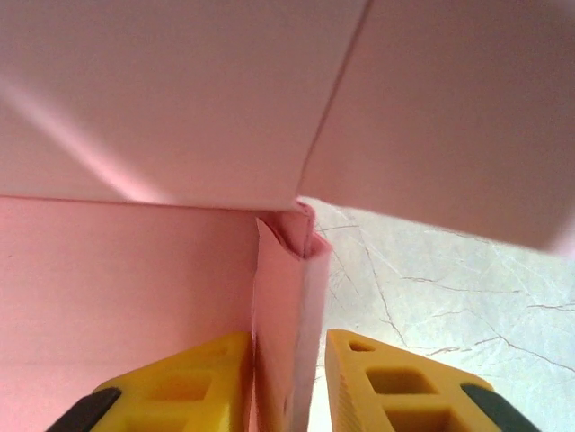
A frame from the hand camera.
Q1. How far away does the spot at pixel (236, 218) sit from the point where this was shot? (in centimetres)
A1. 9.8 cm or so.

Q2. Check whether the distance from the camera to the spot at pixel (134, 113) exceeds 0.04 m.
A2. Yes.

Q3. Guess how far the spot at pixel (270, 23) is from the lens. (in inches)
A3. Estimated at 3.5 in.

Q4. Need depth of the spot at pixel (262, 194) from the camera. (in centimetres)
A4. Somewhere near 9.8 cm.

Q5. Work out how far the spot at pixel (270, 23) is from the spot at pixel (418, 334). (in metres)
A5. I get 0.104 m.

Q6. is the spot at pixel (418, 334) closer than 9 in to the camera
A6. Yes.

